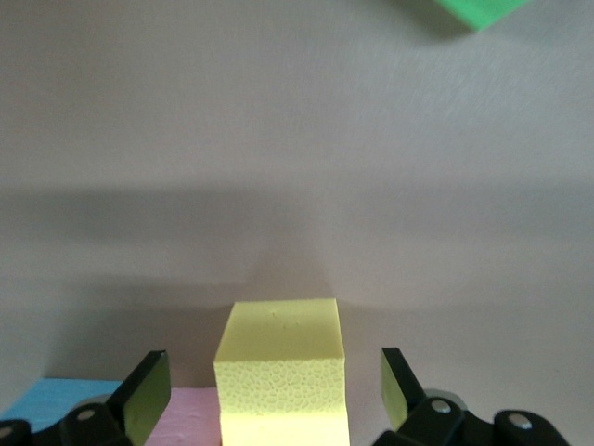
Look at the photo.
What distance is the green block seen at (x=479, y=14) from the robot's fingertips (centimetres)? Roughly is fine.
19 centimetres
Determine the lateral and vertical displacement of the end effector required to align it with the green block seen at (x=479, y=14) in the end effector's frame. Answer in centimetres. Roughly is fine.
Right by 10 centimetres; up by 16 centimetres
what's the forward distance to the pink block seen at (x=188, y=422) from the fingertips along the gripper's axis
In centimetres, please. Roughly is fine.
4 centimetres
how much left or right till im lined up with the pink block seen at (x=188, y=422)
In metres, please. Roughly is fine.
Left by 0.06 metres
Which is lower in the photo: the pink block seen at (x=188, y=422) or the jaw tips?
The pink block seen at (x=188, y=422)
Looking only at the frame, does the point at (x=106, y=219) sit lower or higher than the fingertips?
Higher
